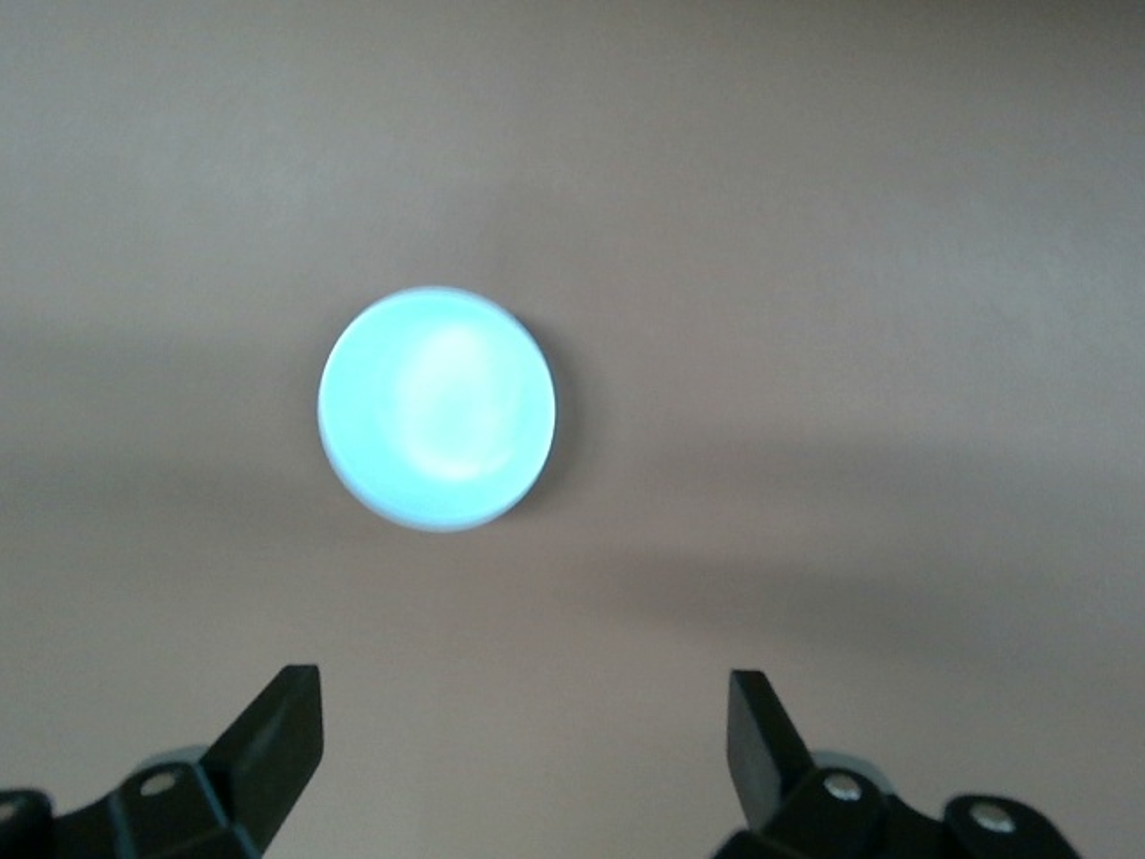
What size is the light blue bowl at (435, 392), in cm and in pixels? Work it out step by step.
Real span ≈ 12.7 cm
Edges: (436, 287), (436, 530)
Span in pixels = 530 - 287 = 243 px
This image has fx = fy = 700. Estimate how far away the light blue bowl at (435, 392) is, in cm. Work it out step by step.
Distance = focal length · real span / span in pixels = 700 · 12.7 / 243 = 36.6 cm
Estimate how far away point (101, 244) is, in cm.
38.4
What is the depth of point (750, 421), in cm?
38.5
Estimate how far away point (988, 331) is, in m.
0.371
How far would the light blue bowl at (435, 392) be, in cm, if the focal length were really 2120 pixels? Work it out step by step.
Distance = focal length · real span / span in pixels = 2120 · 12.7 / 243 = 110.8 cm
